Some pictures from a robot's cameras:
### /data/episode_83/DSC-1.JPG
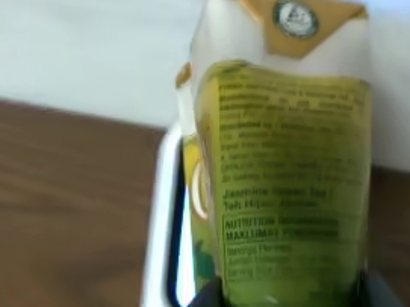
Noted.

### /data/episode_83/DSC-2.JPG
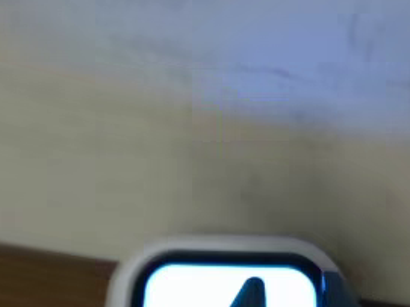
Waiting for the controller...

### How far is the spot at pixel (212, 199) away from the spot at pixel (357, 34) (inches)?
Around 4.4 inches.

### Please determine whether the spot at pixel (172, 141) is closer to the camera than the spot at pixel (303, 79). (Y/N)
N

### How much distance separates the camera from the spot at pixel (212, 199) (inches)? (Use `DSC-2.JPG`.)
9.8 inches, roughly.

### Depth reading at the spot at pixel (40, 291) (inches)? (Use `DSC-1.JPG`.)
10.8 inches, roughly.

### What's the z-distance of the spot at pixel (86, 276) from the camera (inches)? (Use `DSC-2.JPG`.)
I'd estimate 11.4 inches.

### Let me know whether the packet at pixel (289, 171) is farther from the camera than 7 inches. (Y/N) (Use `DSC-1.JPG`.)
N

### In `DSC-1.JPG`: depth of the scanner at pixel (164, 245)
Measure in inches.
I'd say 8.0 inches.

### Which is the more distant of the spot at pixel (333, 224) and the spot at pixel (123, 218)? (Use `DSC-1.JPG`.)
It's the spot at pixel (123, 218).

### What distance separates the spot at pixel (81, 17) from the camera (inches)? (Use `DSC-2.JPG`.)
Roughly 7.8 inches from the viewpoint.

